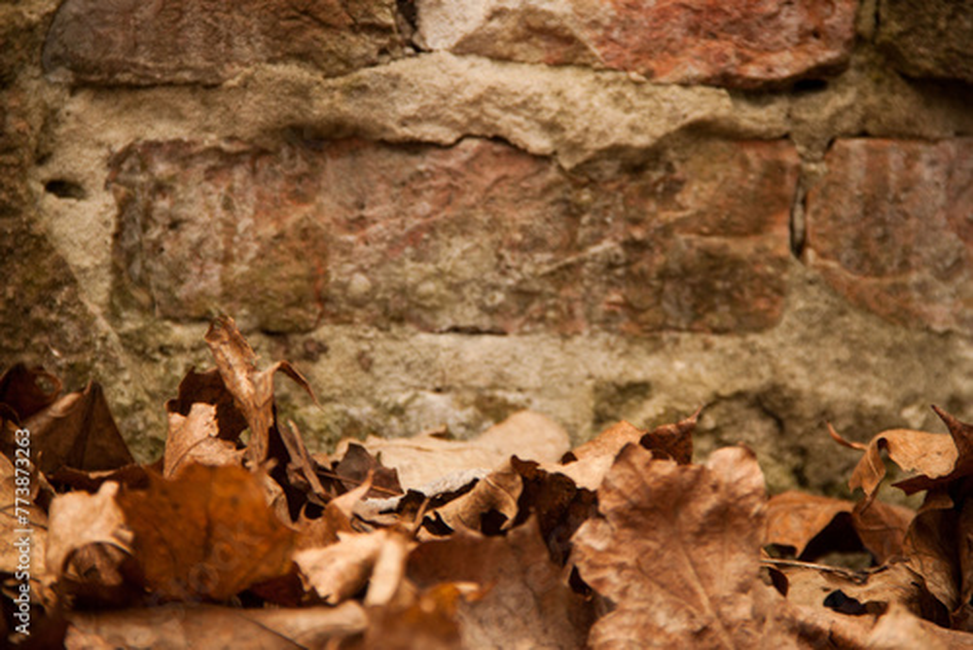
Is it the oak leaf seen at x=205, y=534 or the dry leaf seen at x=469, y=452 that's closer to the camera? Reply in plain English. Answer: The oak leaf is the nearer one.
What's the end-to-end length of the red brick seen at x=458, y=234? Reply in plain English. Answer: 9.1 inches or so.
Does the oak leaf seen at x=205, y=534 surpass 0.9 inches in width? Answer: Yes.
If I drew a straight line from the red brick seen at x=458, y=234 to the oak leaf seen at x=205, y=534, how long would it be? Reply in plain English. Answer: Just about 7.0 inches.
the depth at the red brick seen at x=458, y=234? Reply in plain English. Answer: 19.1 inches from the camera.
